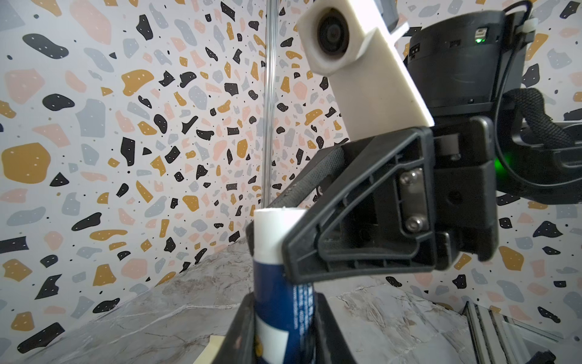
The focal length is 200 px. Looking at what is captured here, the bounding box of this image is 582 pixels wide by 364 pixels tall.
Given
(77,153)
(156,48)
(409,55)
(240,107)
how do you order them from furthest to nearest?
1. (240,107)
2. (156,48)
3. (77,153)
4. (409,55)

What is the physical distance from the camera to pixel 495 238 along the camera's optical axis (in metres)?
0.096

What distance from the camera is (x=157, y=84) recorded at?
0.484 metres

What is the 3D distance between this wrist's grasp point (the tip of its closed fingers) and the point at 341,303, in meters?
0.522

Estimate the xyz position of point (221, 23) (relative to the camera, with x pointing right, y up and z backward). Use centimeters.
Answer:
(-18.9, 45.2, -58.4)

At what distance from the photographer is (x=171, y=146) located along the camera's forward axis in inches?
21.19

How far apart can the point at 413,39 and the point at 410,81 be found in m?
0.086

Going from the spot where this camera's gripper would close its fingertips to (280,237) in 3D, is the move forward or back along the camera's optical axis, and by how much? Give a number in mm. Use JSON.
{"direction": "back", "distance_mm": 21}

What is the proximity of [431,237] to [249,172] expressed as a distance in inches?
29.13

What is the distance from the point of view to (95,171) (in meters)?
0.422

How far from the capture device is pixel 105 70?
406mm

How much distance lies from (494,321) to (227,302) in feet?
2.274

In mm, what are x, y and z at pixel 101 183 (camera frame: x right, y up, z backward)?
(-397, 16, -435)

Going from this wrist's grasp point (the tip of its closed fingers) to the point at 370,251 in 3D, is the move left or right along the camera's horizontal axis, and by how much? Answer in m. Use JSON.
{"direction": "right", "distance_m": 0.039}

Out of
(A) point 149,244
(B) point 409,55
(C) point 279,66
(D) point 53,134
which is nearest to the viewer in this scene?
(B) point 409,55

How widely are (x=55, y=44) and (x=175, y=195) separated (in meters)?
0.343

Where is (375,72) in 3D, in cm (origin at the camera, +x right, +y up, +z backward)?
(4.8, 6.0, -11.0)

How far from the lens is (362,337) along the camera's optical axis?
0.456 m

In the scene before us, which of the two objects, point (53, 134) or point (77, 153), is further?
point (77, 153)

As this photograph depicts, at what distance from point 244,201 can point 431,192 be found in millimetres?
749

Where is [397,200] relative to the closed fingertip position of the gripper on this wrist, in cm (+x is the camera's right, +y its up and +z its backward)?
(5.4, 4.7, -0.3)

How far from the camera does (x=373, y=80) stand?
0.369ft

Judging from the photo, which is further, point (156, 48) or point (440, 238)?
point (156, 48)

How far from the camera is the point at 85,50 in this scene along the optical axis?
14.92 inches

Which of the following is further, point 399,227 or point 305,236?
point 399,227

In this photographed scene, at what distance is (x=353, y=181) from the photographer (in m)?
0.082

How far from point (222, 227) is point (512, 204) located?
2.727 ft
